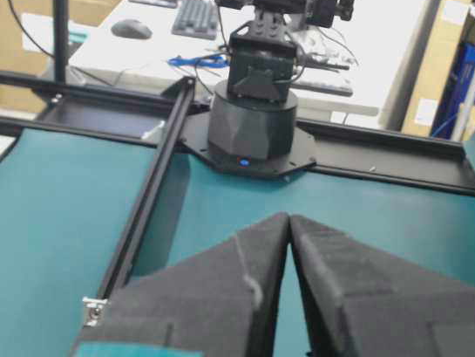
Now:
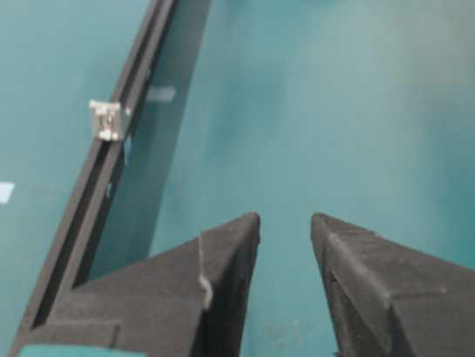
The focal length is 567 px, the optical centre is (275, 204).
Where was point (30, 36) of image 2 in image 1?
[29, 230]
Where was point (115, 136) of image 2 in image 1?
[100, 326]
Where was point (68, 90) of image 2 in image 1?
[58, 279]
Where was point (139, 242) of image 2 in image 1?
out of view
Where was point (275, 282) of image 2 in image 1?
out of view
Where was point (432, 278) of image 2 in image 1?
on the gripper
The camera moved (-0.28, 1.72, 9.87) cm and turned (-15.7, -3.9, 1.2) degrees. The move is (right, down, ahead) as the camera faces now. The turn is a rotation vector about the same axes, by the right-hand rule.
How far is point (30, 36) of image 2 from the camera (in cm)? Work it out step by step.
Same point in image 1: (29, 230)
Lens distortion: small
Corrected for the turn = (29, 230) rotated by (15.7, 3.9, -1.2) degrees = (68, 79)
Disparity in y = 79 − 36 = 43 px
Pixels from centre = 79 − 204 = -125 px
Depth = (focal length × move down − pixels from centre × move ahead) ÷ disparity = (567 × 1.72 − (-125) × 9.87) ÷ 43 = (975.24 − (-1233.75)) ÷ 43 = 2208.99 ÷ 43 = 51.4 cm
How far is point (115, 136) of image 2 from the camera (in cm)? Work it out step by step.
Same point in image 1: (100, 326)
Lens distortion: small
Corrected for the turn = (100, 326) rotated by (15.7, 3.9, -1.2) degrees = (146, 171)
Disparity in y = 171 − 136 = 35 px
Pixels from centre = 171 − 204 = -33 px
Depth = (focal length × move down − pixels from centre × move ahead) ÷ disparity = (567 × 1.72 − (-33) × 9.87) ÷ 35 = (975.24 − (-325.71)) ÷ 35 = 1300.95 ÷ 35 = 37.2 cm
